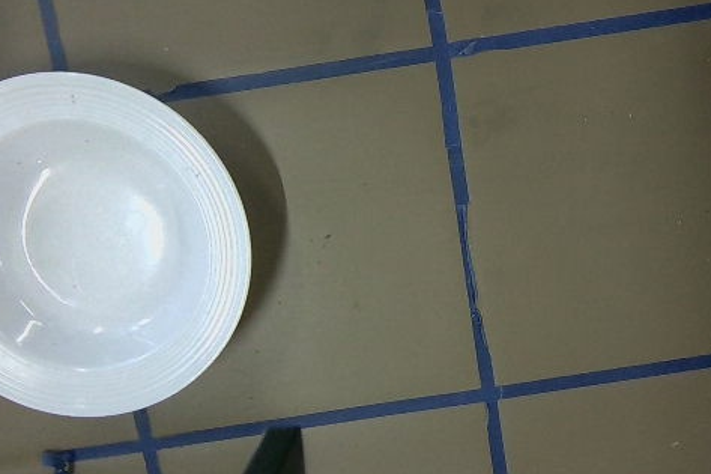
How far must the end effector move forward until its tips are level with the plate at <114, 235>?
0.309 m more.
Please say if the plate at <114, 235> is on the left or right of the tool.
That's left.
